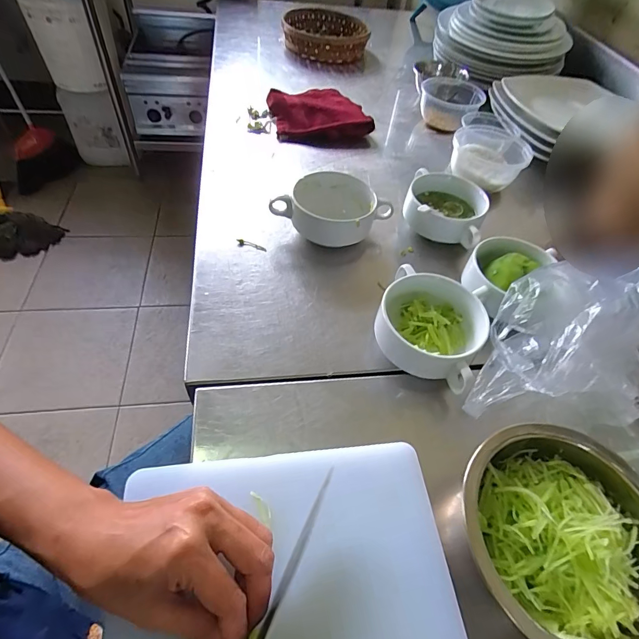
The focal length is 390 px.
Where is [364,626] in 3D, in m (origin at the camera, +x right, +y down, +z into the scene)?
(0.031, 0.211, 0.269)

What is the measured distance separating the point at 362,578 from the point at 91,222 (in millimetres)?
1924

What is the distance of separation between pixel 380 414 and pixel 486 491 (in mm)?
106

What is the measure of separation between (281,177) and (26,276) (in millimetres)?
1430

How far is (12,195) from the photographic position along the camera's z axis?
72.08 inches

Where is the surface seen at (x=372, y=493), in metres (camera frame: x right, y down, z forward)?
(0.042, 0.138, 0.310)

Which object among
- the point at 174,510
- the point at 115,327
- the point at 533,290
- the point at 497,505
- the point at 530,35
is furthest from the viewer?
the point at 115,327

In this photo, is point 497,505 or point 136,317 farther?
point 136,317

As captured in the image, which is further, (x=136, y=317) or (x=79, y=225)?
(x=79, y=225)

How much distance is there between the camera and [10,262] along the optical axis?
1.581 metres

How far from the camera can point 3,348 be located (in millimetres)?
1324

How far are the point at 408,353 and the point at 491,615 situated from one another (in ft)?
0.731

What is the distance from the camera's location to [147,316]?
1452 millimetres

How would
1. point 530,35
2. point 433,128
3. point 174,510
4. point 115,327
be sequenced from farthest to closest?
point 115,327
point 530,35
point 433,128
point 174,510

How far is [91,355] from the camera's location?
1337mm

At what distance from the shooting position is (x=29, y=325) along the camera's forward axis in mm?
1385

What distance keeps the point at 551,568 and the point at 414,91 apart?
0.842m

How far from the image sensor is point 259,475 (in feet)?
1.017

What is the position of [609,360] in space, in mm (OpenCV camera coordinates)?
(243, 34, 328)

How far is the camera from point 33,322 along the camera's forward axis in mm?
1394

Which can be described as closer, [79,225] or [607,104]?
[607,104]

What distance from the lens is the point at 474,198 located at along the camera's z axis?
0.532 meters

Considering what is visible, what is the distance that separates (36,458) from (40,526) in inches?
2.51
